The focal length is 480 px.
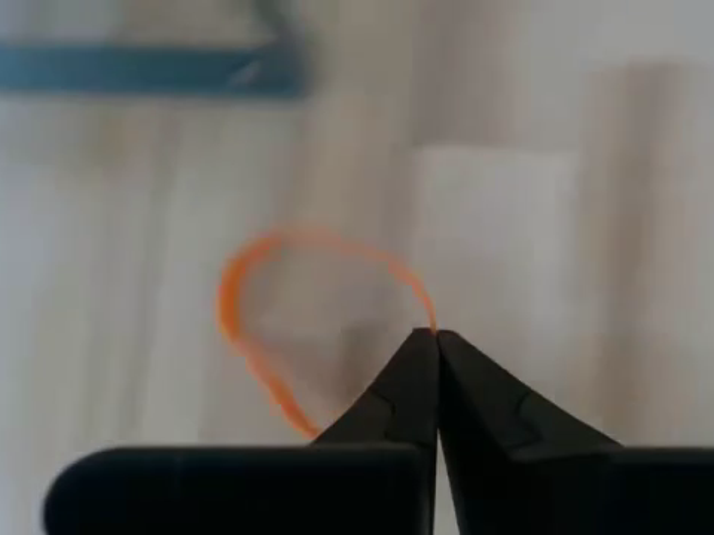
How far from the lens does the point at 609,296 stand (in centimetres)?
11.8

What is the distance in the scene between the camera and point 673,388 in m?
0.113

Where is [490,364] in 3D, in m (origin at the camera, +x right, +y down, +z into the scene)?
(0.024, 0.017, 0.083)

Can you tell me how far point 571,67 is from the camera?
12.3 centimetres

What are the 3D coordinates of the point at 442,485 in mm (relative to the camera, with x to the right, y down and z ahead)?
(22, 57, 123)

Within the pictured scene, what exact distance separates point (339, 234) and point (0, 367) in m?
0.113

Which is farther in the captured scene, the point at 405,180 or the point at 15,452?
the point at 15,452

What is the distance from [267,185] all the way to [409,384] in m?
0.082

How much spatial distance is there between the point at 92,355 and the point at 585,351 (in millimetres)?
139

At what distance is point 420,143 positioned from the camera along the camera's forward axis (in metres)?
0.130

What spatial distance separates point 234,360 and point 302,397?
0.073 feet

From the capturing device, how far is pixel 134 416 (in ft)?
0.469

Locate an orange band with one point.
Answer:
[302,315]

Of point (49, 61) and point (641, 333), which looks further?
point (49, 61)

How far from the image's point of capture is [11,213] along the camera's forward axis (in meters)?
0.155

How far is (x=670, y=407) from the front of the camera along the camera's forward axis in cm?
11.3

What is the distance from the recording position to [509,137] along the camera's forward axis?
0.125m
